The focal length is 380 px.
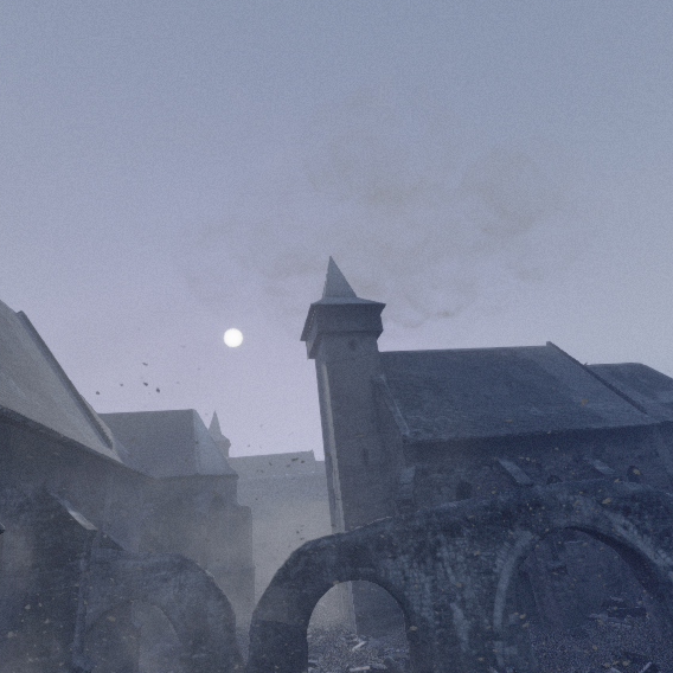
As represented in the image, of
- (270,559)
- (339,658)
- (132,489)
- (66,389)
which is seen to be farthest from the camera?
(270,559)

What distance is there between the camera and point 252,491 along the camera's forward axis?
39516mm

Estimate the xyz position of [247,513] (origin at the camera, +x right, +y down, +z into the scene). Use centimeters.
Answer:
(-542, 1078, 2249)

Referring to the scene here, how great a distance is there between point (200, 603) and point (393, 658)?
6.45 meters

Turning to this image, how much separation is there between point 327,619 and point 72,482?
12614 millimetres

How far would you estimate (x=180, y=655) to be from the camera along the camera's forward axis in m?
10.2

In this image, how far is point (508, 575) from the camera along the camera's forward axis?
11144mm

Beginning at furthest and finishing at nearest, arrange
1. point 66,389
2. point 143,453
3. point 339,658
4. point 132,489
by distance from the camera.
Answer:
point 143,453, point 132,489, point 66,389, point 339,658

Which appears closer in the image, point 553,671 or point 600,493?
point 553,671

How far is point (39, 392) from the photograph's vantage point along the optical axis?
1069 centimetres

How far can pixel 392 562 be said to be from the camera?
10883 mm

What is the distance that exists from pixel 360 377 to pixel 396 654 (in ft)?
37.5

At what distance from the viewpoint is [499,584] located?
1100 cm

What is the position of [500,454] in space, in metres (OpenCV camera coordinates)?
(7.31, 5.34, 17.12)

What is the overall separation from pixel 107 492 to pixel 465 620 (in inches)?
482

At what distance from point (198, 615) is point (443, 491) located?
1008 cm

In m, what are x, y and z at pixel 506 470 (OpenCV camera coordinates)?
(7.16, 5.75, 16.17)

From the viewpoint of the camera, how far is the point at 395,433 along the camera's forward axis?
17.2 metres

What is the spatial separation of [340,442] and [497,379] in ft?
31.8

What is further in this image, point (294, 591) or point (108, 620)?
point (108, 620)

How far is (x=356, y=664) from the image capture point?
1200 cm

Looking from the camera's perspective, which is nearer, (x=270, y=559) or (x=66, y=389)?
(x=66, y=389)

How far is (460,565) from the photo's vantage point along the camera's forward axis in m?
11.1
